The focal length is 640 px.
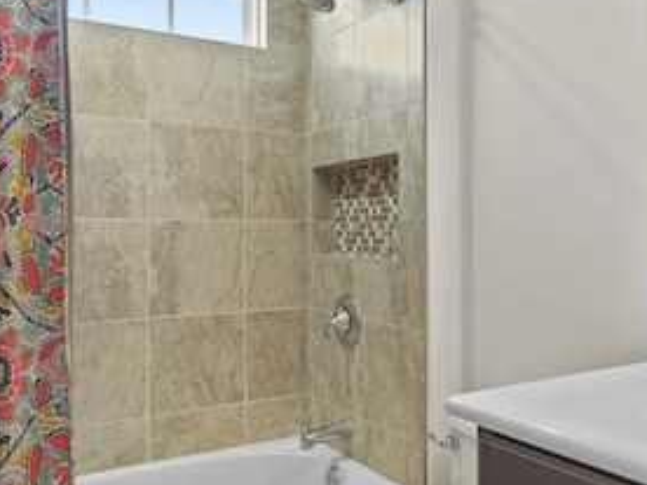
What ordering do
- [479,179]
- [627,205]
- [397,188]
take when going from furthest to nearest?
[397,188] > [479,179] > [627,205]

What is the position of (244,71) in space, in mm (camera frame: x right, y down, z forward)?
(-278, -663, 2579)

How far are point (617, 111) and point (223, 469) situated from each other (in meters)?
1.86

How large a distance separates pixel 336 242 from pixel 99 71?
3.34ft

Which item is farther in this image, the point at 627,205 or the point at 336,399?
the point at 336,399

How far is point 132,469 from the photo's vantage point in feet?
7.75

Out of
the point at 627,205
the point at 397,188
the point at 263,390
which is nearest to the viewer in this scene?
the point at 627,205

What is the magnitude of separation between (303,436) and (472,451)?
2.74ft

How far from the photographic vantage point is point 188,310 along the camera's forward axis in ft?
8.24

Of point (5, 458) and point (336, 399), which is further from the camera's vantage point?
point (336, 399)

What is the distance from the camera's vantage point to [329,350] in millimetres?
2490

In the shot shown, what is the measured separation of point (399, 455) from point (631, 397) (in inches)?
45.2

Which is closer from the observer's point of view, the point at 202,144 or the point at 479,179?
the point at 479,179

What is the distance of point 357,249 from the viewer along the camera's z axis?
2.43 metres

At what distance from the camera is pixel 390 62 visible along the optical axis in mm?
2057

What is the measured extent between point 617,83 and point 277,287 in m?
1.63

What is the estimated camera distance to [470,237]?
1838 millimetres

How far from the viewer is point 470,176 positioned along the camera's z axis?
1834 millimetres

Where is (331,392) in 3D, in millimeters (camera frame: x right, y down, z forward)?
(51, 573, 2472)

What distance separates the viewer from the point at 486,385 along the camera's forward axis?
1.76 m

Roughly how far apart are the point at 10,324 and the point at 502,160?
1.18 meters

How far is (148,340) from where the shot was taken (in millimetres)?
2454

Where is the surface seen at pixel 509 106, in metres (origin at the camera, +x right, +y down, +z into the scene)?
(0.51, -0.37, 1.65)
